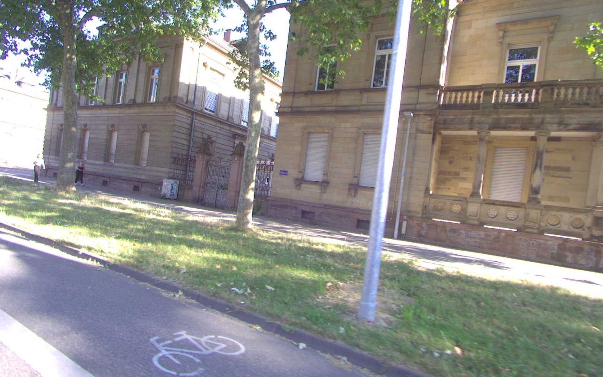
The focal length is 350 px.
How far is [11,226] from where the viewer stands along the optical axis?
7673 millimetres

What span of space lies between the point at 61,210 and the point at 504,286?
11791mm

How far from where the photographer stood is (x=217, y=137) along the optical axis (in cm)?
2299

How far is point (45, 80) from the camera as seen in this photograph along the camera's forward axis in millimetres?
18707

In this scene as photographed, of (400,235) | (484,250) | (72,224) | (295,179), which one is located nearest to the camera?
(72,224)

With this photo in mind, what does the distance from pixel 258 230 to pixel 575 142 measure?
1126 cm

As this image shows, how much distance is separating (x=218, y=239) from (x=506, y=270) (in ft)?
23.5

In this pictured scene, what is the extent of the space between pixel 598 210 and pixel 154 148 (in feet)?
67.5

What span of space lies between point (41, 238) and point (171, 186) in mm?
12550

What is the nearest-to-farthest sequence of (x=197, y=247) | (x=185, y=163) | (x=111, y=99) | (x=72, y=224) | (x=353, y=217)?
(x=197, y=247)
(x=72, y=224)
(x=353, y=217)
(x=185, y=163)
(x=111, y=99)

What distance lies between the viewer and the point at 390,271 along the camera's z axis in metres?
6.74

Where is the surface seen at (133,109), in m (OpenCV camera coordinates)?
(-10.70, -4.85, 21.97)

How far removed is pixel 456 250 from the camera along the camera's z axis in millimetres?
11666

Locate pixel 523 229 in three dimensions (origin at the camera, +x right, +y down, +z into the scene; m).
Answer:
(7.09, 1.28, 11.29)

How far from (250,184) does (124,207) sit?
5.98 meters

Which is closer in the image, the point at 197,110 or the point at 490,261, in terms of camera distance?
the point at 490,261

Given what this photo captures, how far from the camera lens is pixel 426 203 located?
42.2 ft

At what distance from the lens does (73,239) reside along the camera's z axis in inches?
269

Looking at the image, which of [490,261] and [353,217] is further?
[353,217]

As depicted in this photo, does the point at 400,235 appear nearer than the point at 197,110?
Yes

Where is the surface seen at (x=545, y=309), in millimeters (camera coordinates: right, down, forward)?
(3794, 1813, 5463)

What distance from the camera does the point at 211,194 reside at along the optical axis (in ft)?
60.4

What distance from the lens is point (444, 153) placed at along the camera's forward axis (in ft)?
47.4
